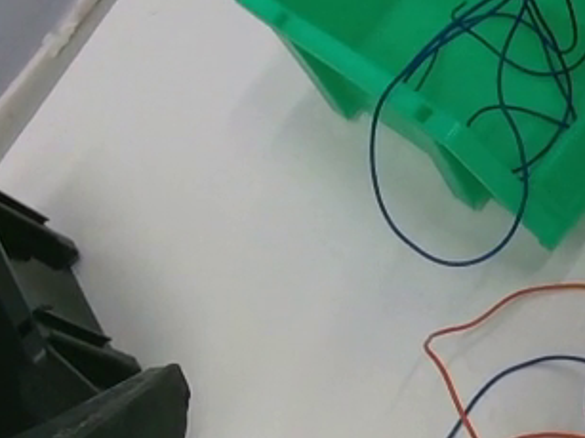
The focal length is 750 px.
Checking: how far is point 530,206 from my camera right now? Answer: Around 28.9cm.
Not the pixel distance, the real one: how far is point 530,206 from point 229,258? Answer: Roughly 17.1cm.
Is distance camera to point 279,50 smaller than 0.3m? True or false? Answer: False.
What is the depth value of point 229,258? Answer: The camera is 40.1cm from point 229,258.
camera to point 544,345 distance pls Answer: I'd say 30.4cm.
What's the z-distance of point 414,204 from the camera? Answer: That's 36.3cm.
